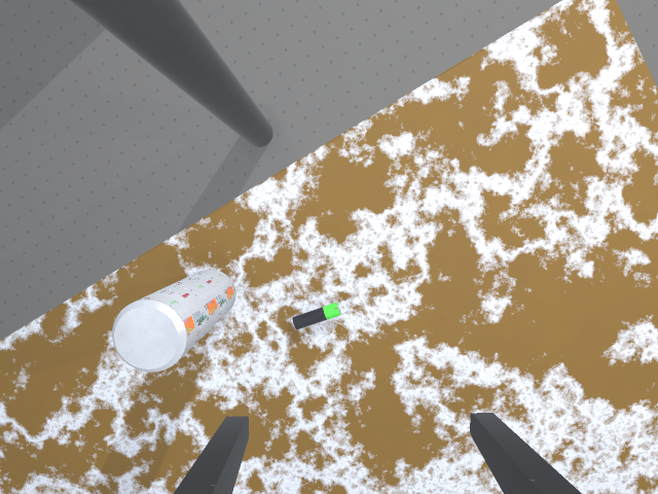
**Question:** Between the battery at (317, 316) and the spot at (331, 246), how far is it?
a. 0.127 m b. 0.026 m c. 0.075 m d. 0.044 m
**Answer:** c. 0.075 m

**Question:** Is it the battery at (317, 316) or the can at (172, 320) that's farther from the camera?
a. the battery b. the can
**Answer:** a. the battery

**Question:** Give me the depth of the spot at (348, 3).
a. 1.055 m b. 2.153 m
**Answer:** a. 1.055 m

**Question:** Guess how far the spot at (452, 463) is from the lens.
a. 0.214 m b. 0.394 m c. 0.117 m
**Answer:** b. 0.394 m

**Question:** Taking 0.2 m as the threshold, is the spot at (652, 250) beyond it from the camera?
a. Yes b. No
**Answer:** a. Yes

